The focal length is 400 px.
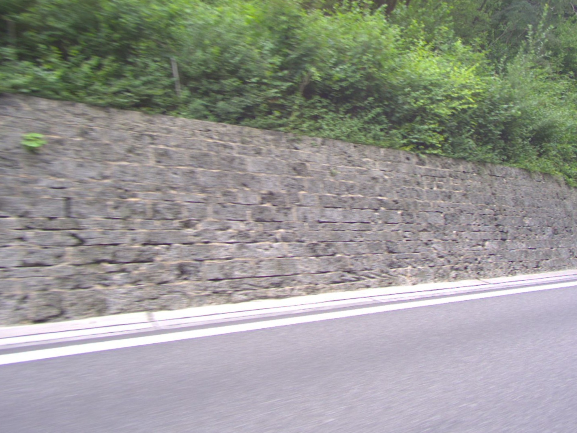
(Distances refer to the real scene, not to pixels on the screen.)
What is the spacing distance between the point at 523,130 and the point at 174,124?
37.3ft

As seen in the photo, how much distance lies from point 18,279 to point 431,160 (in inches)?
357

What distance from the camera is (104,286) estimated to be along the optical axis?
562cm

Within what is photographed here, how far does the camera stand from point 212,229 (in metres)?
6.72

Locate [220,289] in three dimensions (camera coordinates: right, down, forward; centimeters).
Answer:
(-110, 113, 645)

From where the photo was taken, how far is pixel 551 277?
10896 mm

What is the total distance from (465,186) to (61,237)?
953 cm

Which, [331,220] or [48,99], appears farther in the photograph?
[331,220]

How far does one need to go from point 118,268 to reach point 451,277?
24.4ft

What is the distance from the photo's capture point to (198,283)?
6355 millimetres

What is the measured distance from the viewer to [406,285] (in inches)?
339

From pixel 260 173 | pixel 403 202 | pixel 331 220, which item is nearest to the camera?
pixel 260 173

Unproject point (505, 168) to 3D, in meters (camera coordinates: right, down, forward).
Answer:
(6.39, -1.37, 11.95)

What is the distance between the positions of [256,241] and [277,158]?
166 cm

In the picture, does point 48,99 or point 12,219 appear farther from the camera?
point 48,99

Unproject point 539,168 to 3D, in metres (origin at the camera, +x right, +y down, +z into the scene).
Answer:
(8.17, -1.51, 13.17)

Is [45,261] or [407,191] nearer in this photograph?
[45,261]

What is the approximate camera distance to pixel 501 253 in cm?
1091

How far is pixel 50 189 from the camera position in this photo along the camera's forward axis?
5562 millimetres

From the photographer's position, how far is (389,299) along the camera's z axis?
7.33m

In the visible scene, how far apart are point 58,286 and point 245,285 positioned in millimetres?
2812

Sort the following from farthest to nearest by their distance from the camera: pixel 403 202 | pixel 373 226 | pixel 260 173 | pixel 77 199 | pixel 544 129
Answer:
pixel 544 129, pixel 403 202, pixel 373 226, pixel 260 173, pixel 77 199

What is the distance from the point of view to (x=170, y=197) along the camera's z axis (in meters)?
6.49
